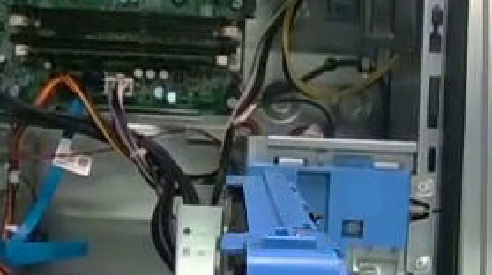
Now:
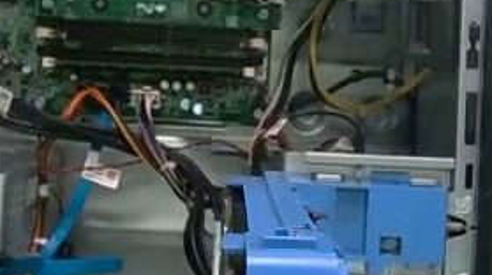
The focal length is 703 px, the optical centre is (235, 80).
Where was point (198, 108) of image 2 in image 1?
[172, 96]
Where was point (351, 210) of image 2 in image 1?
[314, 194]
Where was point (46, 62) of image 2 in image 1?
[19, 50]
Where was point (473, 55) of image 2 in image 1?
[436, 39]
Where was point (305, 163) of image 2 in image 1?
[268, 146]
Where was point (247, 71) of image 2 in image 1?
[220, 59]
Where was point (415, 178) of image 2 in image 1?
[377, 162]
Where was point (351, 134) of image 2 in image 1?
[322, 122]
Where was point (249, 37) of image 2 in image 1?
[223, 26]
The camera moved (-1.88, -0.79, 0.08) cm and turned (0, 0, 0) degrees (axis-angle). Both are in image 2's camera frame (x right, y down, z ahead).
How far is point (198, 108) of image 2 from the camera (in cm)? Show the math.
Same point in image 1: (172, 96)
Lens distortion: small
With the camera's turn undone = (172, 96) rotated by (0, 0, 0) degrees = (172, 96)
Shift in x = 172 - 198 = -26 px
Pixels from centre = 172 - 235 = -63 px
Depth = (focal length · move right - pixels from centre · move ahead) / shift = (703 · (-1.88) - (-63) · 0.08) / (-26) = (-1321.64 - (-5.04)) / (-26) = -1316.6 / (-26) = 50.6 cm
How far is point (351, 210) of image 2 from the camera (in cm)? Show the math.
Same point in image 1: (314, 194)
Lens distortion: small
With the camera's turn undone = (314, 194) rotated by (0, 0, 0) degrees = (314, 194)
Shift in x = 314 - 351 = -37 px
Pixels from centre = 314 - 235 = 79 px
Depth = (focal length · move right - pixels from centre · move ahead) / shift = (703 · (-1.88) - 79 · 0.08) / (-37) = (-1321.64 - 6.32) / (-37) = -1327.96 / (-37) = 35.9 cm
